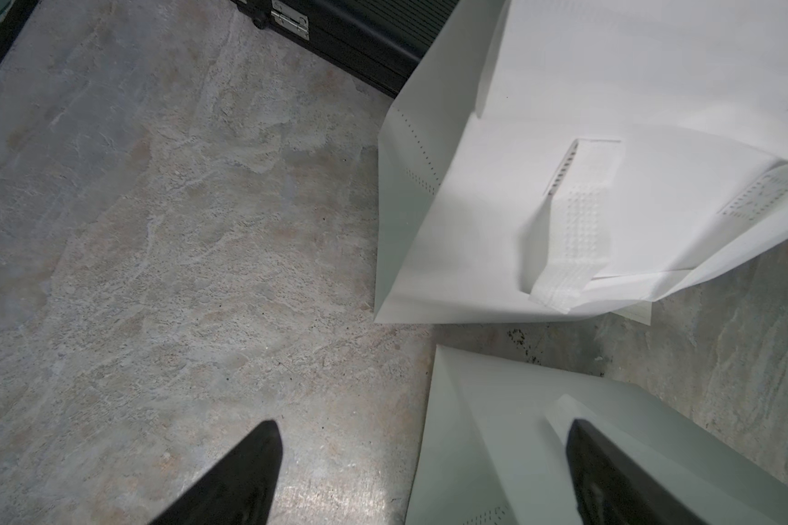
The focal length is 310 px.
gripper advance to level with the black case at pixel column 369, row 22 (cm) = 25.4
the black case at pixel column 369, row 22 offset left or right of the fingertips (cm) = left by 4.5
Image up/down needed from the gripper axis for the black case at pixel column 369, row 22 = up
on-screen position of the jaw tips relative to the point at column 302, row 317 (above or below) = below
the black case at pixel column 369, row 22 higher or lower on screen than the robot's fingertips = higher
